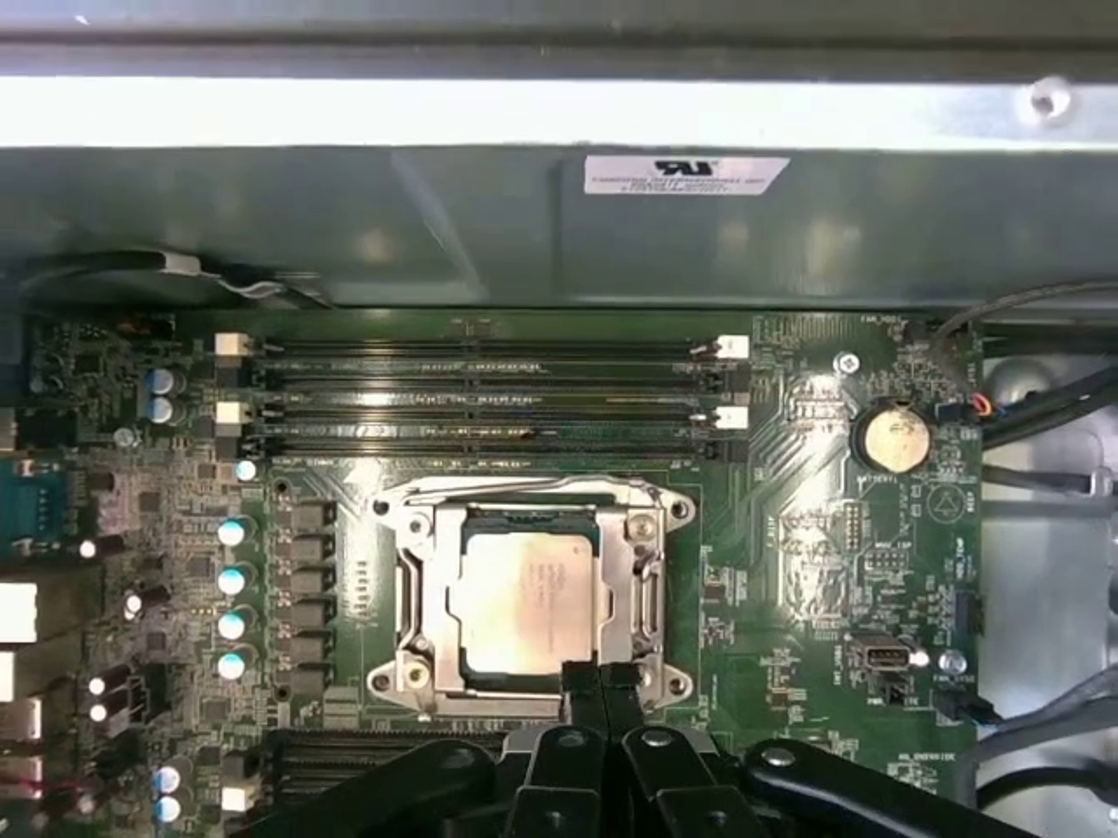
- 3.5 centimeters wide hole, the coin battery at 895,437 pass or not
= Yes
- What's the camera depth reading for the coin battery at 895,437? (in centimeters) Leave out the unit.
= 21.2
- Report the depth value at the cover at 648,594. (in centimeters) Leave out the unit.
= 21.2
